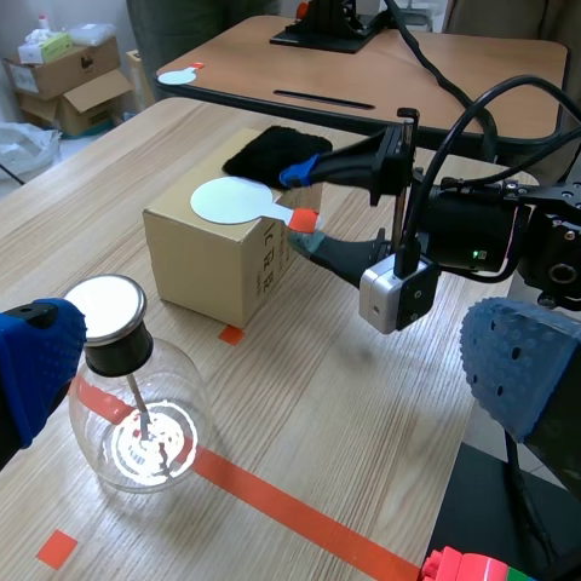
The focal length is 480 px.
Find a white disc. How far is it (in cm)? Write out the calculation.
Pixel: (225, 200)
Endpoints: (191, 200), (271, 200)
Size in pixels = 271 − 191 = 80 px
Physical size ≈ 6.7 cm
Depth = focal length × physical size / size in pixels = 480 × 6.7 / 80 = 40.2 cm
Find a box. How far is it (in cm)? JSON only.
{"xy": [214, 269], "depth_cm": 40.2}
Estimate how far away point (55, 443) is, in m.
0.36
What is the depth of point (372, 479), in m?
0.34
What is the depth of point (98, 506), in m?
0.33
